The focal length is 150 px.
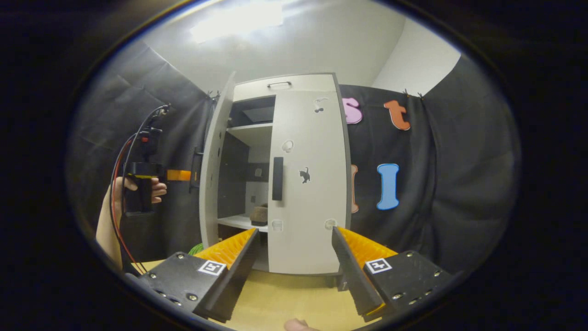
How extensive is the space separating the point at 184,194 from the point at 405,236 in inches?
58.72

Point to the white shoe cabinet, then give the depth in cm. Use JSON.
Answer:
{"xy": [282, 85], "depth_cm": 60.2}

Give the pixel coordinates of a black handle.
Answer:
(277, 178)

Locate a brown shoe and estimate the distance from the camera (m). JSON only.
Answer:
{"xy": [259, 214], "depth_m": 0.540}

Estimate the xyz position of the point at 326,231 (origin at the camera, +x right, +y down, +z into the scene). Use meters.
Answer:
(0.106, 0.234, 0.436)

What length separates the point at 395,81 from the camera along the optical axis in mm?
1206

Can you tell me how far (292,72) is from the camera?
1.66m

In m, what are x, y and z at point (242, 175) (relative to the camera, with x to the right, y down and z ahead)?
(-0.296, 0.040, 0.794)

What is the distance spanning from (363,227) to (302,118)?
0.76 m

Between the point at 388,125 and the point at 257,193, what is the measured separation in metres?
0.98

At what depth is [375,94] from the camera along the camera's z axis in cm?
84.8

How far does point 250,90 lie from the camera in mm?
629

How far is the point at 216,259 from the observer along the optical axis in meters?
0.08

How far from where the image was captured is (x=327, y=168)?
47.9cm

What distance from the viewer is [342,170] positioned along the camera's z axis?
472 mm

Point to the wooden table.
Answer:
(285, 299)

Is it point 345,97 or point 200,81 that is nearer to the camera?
point 345,97

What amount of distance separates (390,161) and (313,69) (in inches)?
70.35

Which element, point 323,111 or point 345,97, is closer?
point 323,111

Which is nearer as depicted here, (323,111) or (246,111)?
(323,111)

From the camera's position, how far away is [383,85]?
5.044 ft
